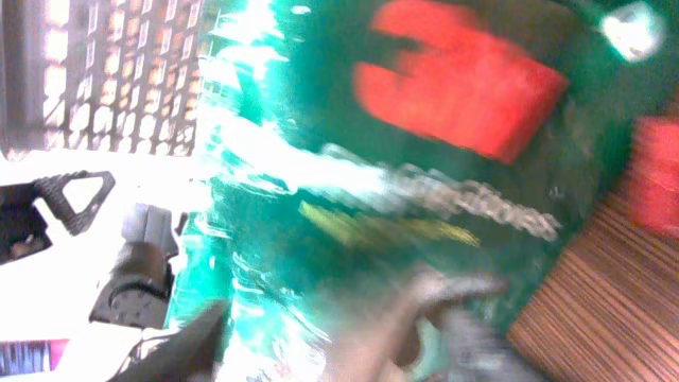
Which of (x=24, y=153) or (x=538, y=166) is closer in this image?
(x=538, y=166)

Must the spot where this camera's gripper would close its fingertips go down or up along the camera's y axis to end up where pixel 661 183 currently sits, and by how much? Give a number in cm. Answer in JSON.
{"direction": "up", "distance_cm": 3.7}

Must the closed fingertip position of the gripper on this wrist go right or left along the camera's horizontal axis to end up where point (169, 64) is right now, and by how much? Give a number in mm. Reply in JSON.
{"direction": "left", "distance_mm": 192}

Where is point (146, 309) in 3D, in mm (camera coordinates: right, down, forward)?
(-185, 117, 334)

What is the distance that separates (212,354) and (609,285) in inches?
5.07

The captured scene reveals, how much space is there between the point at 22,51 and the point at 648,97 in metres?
0.473

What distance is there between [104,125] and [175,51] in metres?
0.120

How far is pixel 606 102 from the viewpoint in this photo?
100 mm

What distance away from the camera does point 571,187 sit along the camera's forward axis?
10.9 cm

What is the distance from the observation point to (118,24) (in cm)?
35.6

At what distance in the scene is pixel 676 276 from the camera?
0.335 ft

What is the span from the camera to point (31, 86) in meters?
0.349

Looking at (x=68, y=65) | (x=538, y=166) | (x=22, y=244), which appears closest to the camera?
(x=538, y=166)

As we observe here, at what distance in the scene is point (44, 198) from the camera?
1.031ft

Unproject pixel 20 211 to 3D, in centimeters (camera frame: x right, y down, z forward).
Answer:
(-28.2, 2.0, 30.4)

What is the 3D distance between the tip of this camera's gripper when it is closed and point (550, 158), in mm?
79

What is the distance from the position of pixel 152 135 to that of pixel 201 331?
1.320 feet

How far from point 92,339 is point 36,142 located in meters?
0.222

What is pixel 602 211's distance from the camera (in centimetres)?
11.9

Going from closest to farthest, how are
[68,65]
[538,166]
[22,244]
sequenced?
1. [538,166]
2. [22,244]
3. [68,65]

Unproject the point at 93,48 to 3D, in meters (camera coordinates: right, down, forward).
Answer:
(-0.254, -0.148, 0.357)

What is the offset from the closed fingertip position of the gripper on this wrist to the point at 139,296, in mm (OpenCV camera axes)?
(-190, 68, 235)

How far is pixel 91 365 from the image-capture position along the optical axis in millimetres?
333

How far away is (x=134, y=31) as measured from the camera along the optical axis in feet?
1.197

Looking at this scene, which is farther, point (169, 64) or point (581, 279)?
point (169, 64)

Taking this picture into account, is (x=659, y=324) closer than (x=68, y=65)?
Yes
